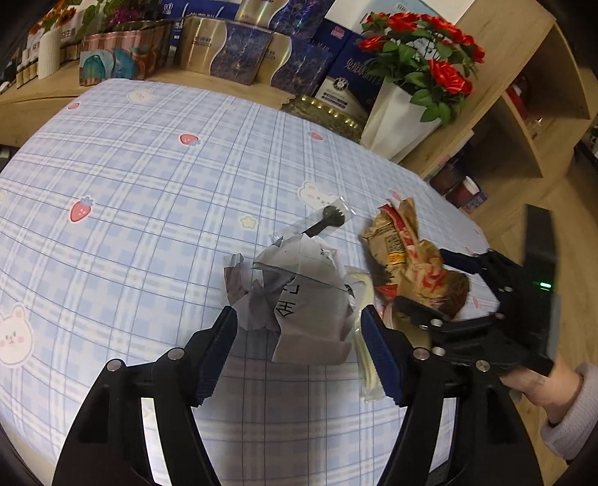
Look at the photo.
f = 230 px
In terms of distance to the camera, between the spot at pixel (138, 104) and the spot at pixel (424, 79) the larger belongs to the spot at pixel (424, 79).
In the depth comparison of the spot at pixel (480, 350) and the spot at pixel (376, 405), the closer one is the spot at pixel (480, 350).
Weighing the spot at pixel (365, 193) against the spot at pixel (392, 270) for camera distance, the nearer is the spot at pixel (392, 270).
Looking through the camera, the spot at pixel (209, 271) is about 176 mm away.
